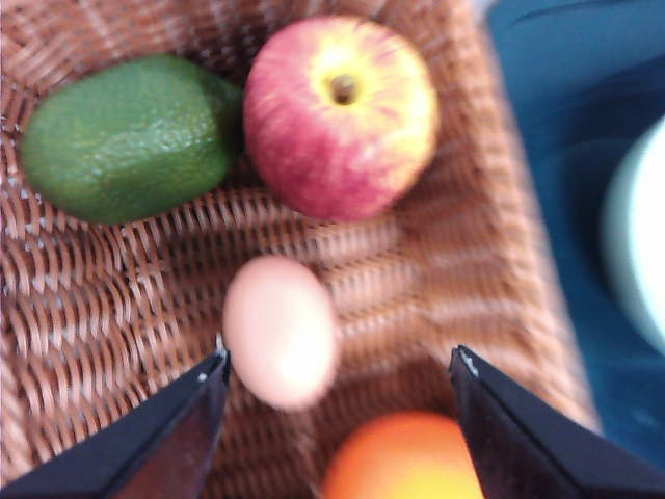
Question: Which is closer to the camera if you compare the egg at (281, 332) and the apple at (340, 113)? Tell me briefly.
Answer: the apple

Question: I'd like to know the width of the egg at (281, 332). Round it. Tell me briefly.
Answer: About 4 cm across.

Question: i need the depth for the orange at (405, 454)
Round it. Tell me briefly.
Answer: That's 17 cm.

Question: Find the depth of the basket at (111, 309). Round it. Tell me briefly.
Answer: The basket at (111, 309) sits about 20 cm away.

